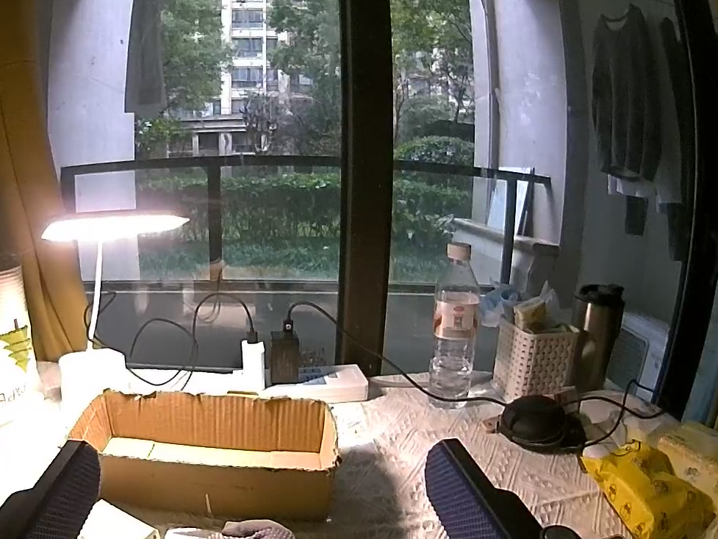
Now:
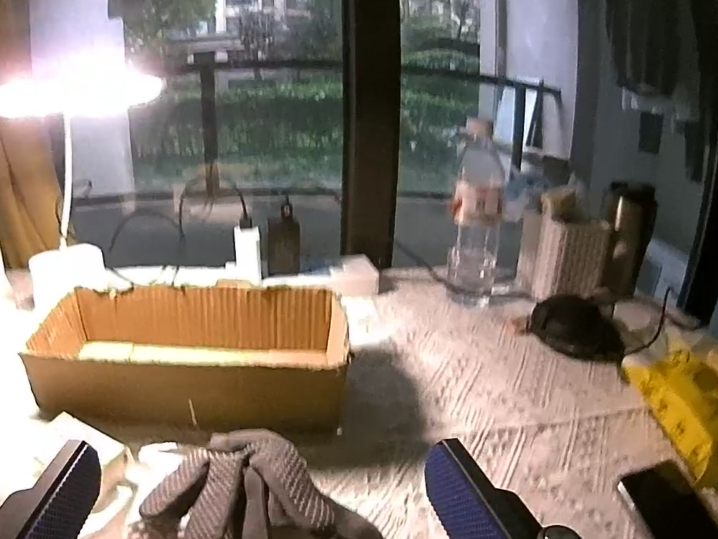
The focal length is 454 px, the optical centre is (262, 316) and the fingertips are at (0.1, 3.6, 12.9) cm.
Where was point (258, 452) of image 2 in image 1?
[264, 536]
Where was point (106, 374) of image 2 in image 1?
[135, 469]
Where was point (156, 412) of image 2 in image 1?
[178, 503]
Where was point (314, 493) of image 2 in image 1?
out of view
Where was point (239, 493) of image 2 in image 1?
out of view
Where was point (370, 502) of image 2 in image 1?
out of view
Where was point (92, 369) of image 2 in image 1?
[123, 464]
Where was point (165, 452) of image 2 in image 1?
[187, 535]
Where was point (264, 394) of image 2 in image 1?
[267, 491]
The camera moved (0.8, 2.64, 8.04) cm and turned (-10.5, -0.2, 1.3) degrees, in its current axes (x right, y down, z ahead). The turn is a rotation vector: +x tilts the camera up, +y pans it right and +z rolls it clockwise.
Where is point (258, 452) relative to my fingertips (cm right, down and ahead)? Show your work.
Same point in image 1: (264, 536)
Lens distortion: too large to triangulate
Estimated depth ≈ 24.7 cm
Right of the camera ≈ -0.2 cm
Down from the camera ≈ 7.6 cm
Offset = (right, down, depth) - fingertips = (-0.2, 7.6, 24.7) - (0.1, 3.6, 12.9) = (-0.3, 4.0, 11.8) cm
Is that point where the fingertips would close? no
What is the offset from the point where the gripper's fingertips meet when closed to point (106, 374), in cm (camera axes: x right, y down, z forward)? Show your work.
Same point in image 1: (135, 469)
Lens distortion: small
Corrected for the turn = (135, 469) rotated by (10.5, 0.2, -1.3) degrees = (145, 383)
Disparity in x = 145 - 106 = 39 px
Pixels from centre = 145 - 262 = -117 px
Depth = (focal length · move right - pixels from centre · move ahead) / disparity = (454 · 0.8 - (-117) · 8.04) / 39 = (363.2 - (-940.68)) / 39 = 1303.88 / 39 = 33.4 cm
Right of the camera ≈ -12.0 cm
Down from the camera ≈ 4.5 cm
Offset = (right, down, depth) - fingertips = (-12.0, 4.5, 33.4) - (0.1, 3.6, 12.9) = (-12.1, 0.9, 20.5) cm
Is that point where the fingertips would close? no
